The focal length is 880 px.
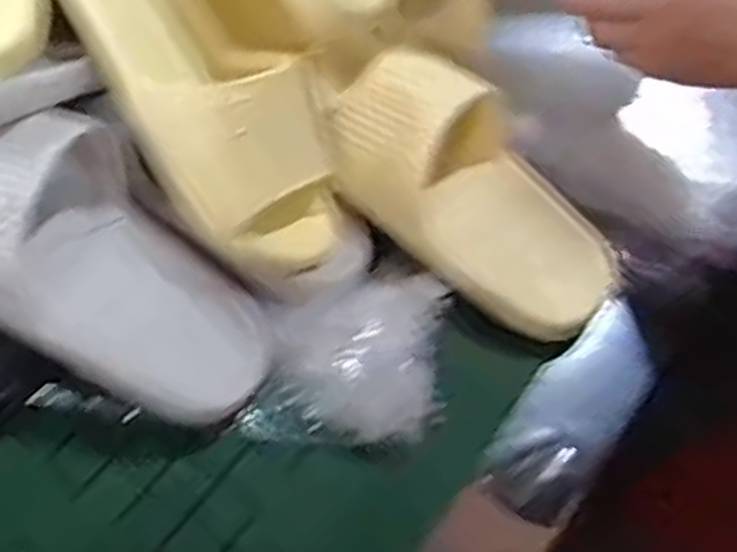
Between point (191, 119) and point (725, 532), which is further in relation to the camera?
point (725, 532)

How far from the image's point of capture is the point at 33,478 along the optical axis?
0.49 m

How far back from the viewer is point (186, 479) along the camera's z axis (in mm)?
508

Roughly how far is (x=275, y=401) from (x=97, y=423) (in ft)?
0.34

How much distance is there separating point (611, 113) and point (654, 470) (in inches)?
9.76

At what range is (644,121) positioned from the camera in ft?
2.09

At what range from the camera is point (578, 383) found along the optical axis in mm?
561

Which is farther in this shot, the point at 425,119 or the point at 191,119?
the point at 425,119

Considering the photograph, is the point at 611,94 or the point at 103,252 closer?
the point at 103,252

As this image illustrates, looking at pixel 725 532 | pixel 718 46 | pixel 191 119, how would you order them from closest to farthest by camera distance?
pixel 191 119 < pixel 718 46 < pixel 725 532

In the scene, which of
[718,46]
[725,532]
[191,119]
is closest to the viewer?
[191,119]

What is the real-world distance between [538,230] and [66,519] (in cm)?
33.7

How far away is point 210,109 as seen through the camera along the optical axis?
483 mm

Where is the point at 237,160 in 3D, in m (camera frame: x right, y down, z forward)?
(-0.075, -0.066, 0.495)

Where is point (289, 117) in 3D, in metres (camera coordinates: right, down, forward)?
(-0.048, -0.094, 0.516)

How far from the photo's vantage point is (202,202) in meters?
0.50

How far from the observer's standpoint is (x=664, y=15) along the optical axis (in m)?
0.53

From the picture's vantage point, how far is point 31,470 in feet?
1.61

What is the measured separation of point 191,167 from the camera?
49.0 centimetres

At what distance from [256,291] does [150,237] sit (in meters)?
0.07

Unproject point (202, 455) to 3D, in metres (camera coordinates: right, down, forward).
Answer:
(-0.097, 0.105, 0.510)

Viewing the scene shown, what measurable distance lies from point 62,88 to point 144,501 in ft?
0.80

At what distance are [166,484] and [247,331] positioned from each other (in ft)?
0.33
